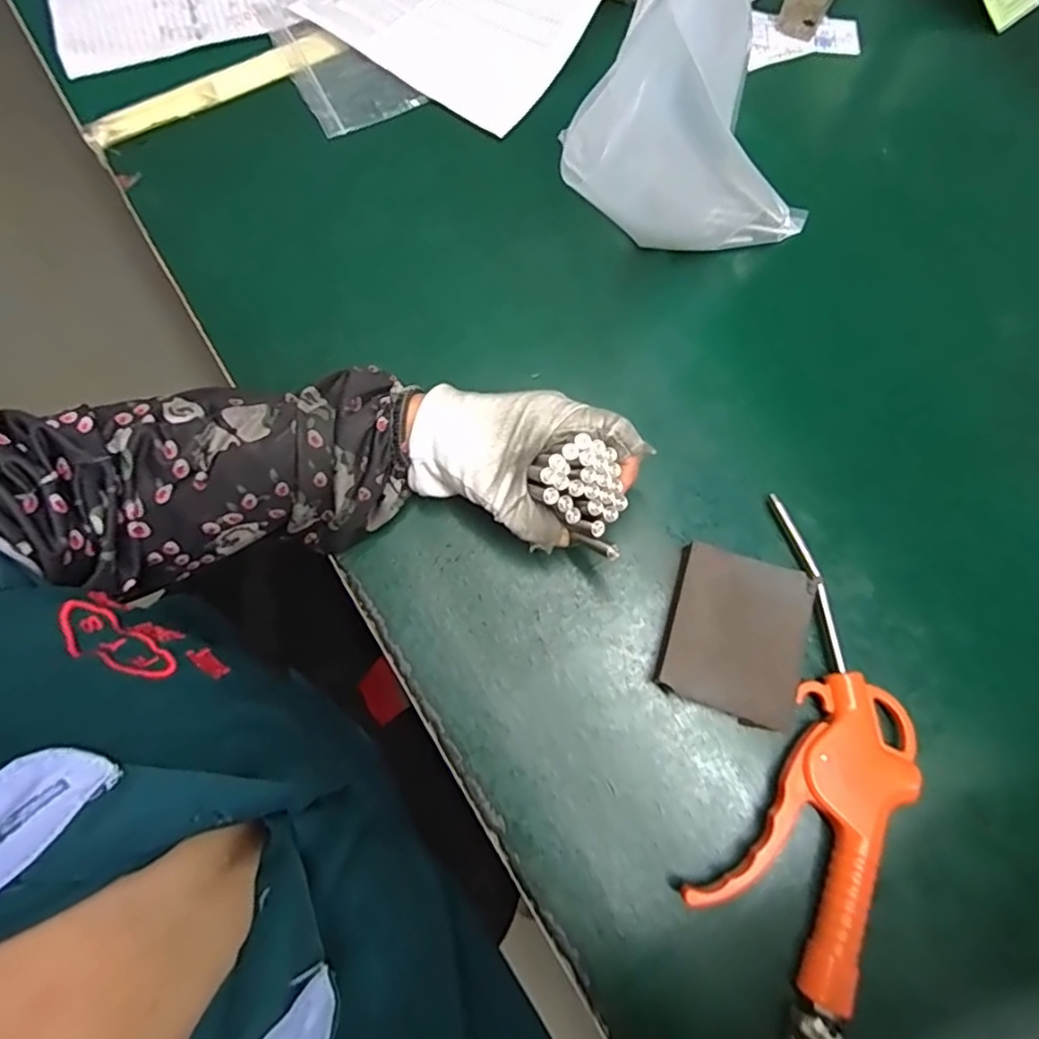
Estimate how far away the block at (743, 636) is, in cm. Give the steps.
Edge pixels: (760, 561), (723, 714)
Actual size: about 8.4 cm
Size in the image = sqrt((760 - 723)^2 + (714 - 561)^2) = 157 px
Focal length: about 620 px
Depth = focal length * actual size / size in the image = 620 * 8.4 / 157 = 33.2 cm
